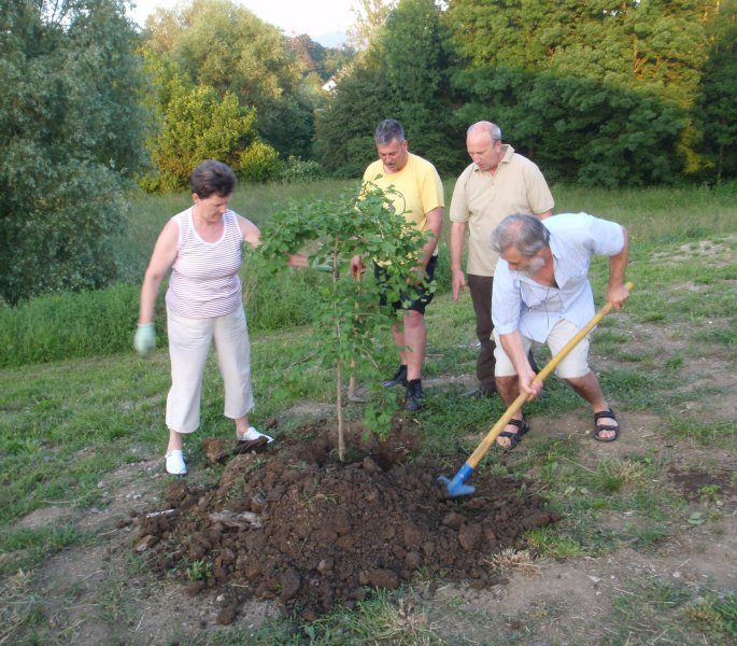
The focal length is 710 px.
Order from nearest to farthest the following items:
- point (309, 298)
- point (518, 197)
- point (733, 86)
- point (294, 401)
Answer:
point (518, 197), point (294, 401), point (309, 298), point (733, 86)

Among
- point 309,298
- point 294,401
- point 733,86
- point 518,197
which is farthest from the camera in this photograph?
point 733,86

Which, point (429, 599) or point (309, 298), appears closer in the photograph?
point (429, 599)

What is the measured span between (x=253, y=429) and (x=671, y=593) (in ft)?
8.47

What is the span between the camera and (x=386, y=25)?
30.5m

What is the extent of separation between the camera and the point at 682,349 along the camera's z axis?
568 cm

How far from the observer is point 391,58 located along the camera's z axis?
29859 mm

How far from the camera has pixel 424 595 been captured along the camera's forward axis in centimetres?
297

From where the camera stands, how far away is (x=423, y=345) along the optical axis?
485 cm

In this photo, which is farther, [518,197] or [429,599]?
[518,197]

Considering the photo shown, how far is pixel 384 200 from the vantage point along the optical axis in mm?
3604

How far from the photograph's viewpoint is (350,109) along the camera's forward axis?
31422mm

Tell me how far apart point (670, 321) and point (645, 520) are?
3595mm

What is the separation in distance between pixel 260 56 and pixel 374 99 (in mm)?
5963

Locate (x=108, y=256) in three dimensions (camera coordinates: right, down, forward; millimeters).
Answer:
(-4246, -1079, 11562)

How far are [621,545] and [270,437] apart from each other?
2.19 meters

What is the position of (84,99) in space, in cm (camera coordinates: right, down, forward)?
(-433, -341, 1082)

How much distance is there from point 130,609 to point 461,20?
93.4 feet

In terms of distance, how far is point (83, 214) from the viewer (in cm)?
1095

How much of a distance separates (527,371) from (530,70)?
80.0ft

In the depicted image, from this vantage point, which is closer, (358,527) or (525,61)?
(358,527)

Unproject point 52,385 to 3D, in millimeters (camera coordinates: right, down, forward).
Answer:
(-2835, 564, 6355)

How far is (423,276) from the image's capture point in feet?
13.1
